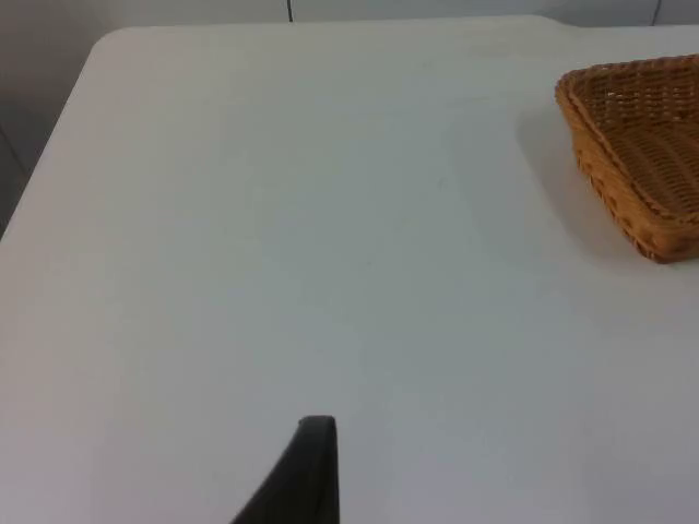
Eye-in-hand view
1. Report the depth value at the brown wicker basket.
About 582 mm.
